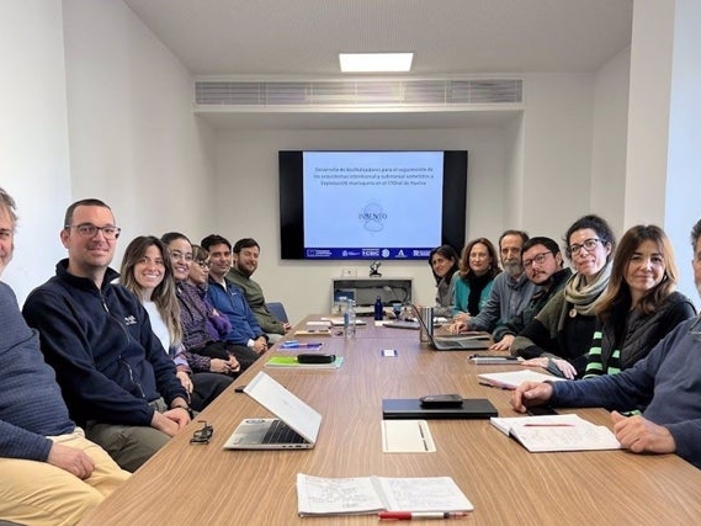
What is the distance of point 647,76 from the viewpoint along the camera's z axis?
2839mm

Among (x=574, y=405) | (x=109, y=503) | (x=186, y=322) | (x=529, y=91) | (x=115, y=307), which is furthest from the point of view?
(x=529, y=91)

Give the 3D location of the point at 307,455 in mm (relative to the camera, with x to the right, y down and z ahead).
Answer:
(-103, 462, 1218)

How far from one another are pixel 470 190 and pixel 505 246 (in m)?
2.35

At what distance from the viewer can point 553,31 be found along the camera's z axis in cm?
397

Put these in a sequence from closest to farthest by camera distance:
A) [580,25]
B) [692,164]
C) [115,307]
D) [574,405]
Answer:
[574,405], [115,307], [692,164], [580,25]

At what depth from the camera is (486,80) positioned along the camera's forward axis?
4943 mm

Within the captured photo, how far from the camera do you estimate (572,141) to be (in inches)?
197

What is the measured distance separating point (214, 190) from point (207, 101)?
113cm

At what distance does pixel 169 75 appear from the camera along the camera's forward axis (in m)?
4.47

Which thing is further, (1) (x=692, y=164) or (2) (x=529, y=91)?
(2) (x=529, y=91)

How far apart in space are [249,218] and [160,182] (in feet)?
5.57

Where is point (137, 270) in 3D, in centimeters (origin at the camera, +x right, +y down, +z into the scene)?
(-110, 4, 265)

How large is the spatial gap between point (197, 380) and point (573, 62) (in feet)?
13.9

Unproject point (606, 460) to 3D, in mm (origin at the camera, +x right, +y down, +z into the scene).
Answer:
(599, 461, 1165)

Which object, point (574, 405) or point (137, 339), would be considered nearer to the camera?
point (574, 405)

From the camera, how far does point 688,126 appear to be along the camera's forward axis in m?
2.63

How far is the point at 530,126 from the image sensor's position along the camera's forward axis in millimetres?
4990

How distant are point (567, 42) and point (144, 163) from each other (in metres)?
3.58

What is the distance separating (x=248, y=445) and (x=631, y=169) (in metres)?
2.77

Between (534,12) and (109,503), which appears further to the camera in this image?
(534,12)

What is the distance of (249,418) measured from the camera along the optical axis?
1485 mm

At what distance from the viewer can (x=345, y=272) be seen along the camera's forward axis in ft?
19.2
